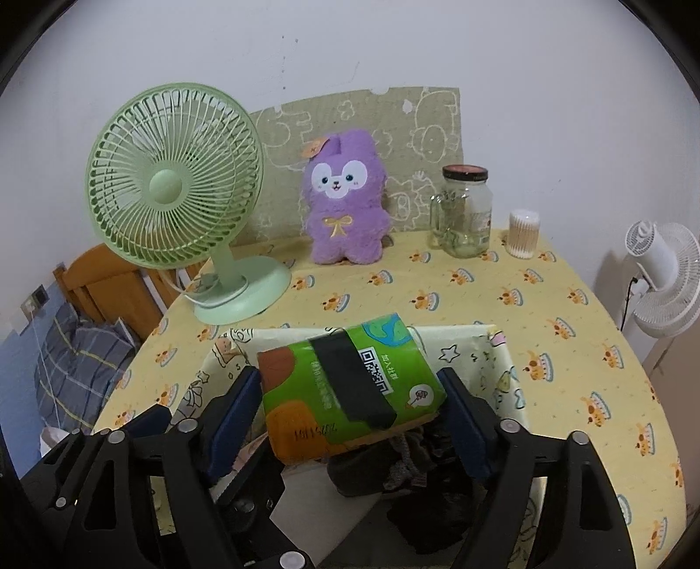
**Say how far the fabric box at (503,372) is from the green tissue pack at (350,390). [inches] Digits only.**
3.5

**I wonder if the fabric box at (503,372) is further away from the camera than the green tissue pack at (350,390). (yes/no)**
yes

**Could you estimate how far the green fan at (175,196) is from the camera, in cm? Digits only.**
21.4

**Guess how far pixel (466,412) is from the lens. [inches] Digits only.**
3.2

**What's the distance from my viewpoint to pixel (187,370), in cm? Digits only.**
29.3

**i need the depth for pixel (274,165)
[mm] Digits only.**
453

